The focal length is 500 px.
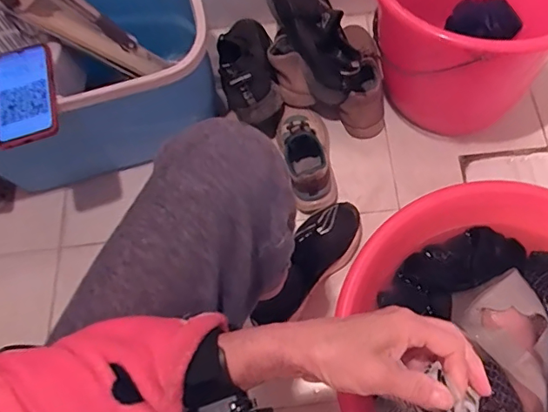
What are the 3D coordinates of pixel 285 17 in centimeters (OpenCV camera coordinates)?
(2.5, -34.6, 90.7)

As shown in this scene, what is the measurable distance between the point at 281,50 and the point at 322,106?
5.24 inches

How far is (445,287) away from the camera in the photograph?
758mm

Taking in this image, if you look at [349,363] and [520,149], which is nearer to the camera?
[349,363]

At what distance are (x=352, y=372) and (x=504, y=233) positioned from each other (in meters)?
0.554

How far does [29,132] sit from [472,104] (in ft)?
2.354

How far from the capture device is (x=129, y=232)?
0.416m

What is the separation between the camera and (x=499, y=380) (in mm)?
692

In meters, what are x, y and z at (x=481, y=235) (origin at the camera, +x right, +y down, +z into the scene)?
(0.337, 0.048, 0.769)

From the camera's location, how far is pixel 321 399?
0.794 metres

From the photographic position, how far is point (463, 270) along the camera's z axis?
75.3cm

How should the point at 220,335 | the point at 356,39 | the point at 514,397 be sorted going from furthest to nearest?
the point at 356,39
the point at 514,397
the point at 220,335

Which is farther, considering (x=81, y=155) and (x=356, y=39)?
(x=356, y=39)

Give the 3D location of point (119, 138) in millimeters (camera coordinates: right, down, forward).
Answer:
(-265, -120, 922)

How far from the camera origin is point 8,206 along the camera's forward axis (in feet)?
3.318

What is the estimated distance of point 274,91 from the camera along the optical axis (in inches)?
36.25

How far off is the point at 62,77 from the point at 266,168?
0.580 metres

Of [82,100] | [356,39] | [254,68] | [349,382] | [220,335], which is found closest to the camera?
[349,382]

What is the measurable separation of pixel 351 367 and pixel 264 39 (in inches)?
32.16

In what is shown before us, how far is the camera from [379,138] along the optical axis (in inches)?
37.74

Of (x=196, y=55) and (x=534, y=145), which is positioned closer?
(x=196, y=55)

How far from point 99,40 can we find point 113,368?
2.116 feet

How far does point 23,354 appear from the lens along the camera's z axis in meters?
0.372
